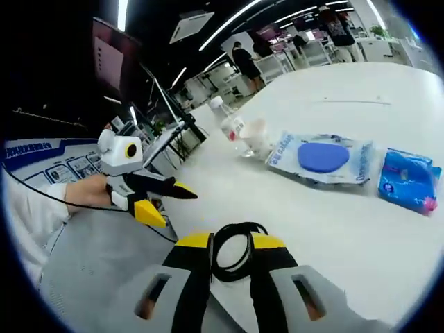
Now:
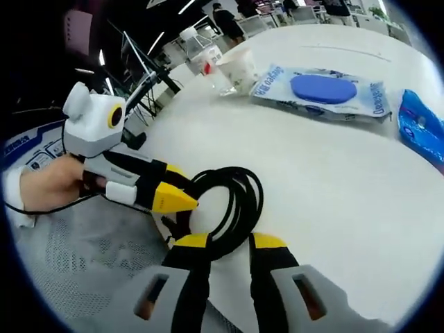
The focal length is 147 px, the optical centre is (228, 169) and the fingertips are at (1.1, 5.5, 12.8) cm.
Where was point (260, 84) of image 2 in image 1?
[274, 154]
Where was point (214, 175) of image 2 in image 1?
[234, 227]
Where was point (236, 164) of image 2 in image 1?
[250, 220]
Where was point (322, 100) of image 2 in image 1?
[319, 171]
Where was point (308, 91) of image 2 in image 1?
[310, 162]
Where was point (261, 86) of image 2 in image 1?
[275, 155]
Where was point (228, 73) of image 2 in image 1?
[249, 144]
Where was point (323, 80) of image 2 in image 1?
[323, 148]
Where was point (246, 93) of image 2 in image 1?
[263, 160]
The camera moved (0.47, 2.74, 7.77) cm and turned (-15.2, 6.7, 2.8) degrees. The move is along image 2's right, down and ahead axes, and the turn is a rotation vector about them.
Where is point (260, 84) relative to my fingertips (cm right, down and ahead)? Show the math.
In image 1: (274, 154)
Lens distortion: too large to triangulate
Depth: about 21.6 cm
Right of the camera: about 5.4 cm
Down from the camera: about -14.3 cm
Offset = (right, down, depth) - fingertips = (5.4, -14.3, 21.6) - (1.1, 5.5, 12.8) = (4.3, -19.8, 8.8) cm
Between the fingers? no
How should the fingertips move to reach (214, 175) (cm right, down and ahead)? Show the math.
In image 1: (234, 227)
Lens distortion: too large to triangulate
Depth: about 17.9 cm
Right of the camera = (x - centre x) * depth / focal length = (214 - 228) * 17.9 / 147 = -1.7 cm
Down from the camera = (y - centre y) * depth / focal length = (175 - 169) * 17.9 / 147 = 0.7 cm
Offset = (right, down, depth) - fingertips = (-1.7, 0.7, 17.9) - (1.1, 5.5, 12.8) = (-2.8, -4.8, 5.1) cm
Between the fingers? no
